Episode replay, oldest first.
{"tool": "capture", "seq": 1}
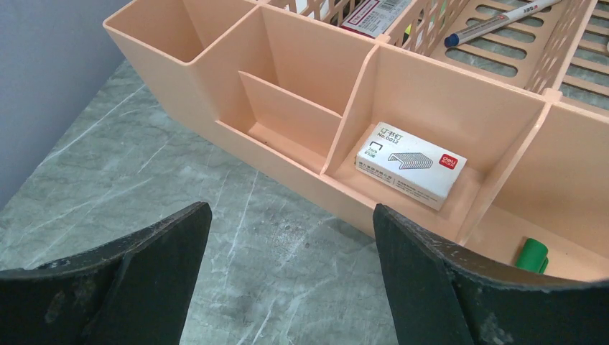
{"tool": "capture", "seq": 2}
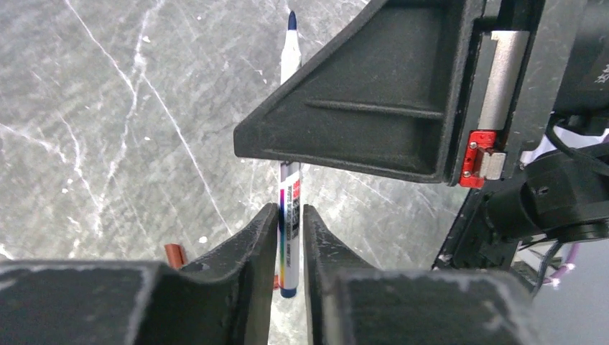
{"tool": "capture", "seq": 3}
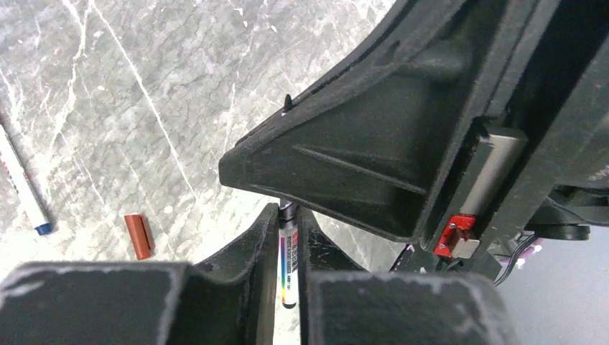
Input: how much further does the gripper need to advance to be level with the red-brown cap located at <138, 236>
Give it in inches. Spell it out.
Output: two inches
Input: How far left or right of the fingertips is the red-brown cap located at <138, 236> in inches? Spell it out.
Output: left: six inches
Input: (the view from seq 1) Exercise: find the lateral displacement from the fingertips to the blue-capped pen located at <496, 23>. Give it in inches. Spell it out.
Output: right: seven inches
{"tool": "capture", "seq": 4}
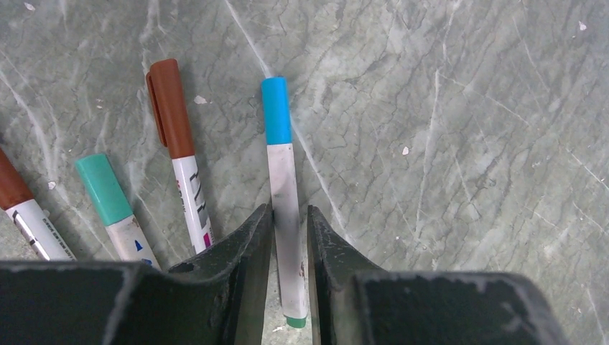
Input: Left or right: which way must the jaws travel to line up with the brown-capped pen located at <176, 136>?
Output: left
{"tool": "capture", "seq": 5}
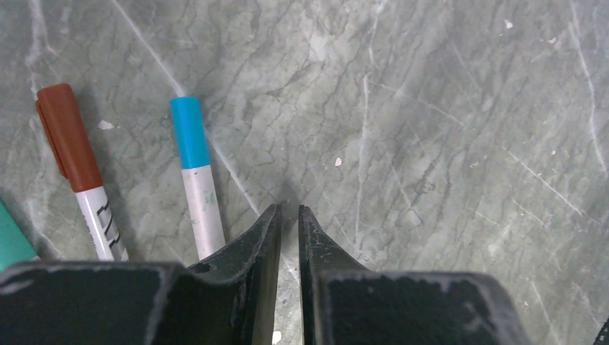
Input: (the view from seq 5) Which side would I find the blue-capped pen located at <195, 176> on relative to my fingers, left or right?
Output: left
